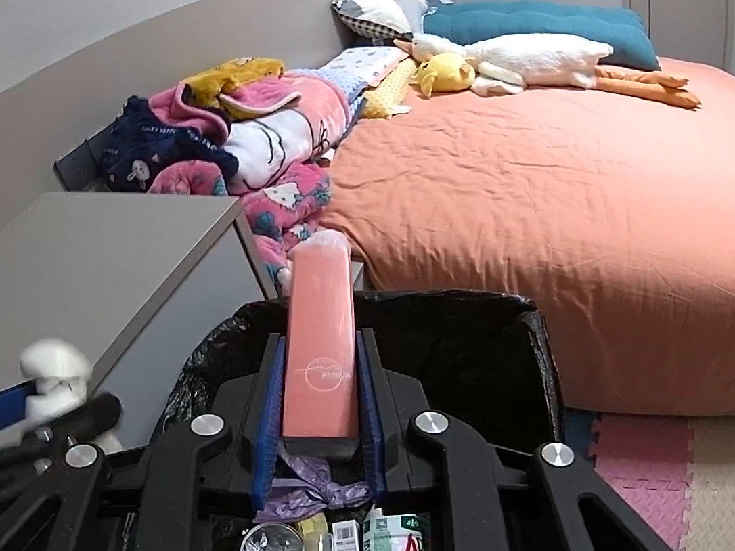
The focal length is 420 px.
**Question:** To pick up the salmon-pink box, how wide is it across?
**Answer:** approximately 1.8 centimeters

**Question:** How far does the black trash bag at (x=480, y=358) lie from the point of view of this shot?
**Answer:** approximately 38.7 centimeters

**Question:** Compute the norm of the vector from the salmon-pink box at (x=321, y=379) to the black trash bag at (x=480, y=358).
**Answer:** approximately 33.3 centimeters

